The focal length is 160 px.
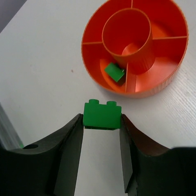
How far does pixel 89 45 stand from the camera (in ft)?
0.802

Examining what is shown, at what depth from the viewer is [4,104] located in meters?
0.432

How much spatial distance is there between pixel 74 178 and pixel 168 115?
22.0 cm

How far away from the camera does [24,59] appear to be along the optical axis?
420mm

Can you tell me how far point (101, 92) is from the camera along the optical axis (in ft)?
1.079

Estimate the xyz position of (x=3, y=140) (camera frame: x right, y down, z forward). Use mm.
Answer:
(-240, 108, 420)

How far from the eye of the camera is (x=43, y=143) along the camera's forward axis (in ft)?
0.267

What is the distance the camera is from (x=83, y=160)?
1.078 ft

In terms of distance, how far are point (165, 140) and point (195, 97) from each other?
9.0 cm

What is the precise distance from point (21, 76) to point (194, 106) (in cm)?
39.6

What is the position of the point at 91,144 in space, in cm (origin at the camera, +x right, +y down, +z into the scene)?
(-1.3, 9.5, 32.6)

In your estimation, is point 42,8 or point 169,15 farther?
point 42,8

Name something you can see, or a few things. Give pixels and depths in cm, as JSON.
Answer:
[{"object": "bowl", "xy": [114, 72], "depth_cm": 25.8}]

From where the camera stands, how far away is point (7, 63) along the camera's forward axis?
1.452ft

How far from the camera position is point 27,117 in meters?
0.397

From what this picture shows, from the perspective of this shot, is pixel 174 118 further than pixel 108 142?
No

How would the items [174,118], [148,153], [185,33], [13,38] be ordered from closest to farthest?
[148,153], [185,33], [174,118], [13,38]

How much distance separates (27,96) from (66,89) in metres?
0.112
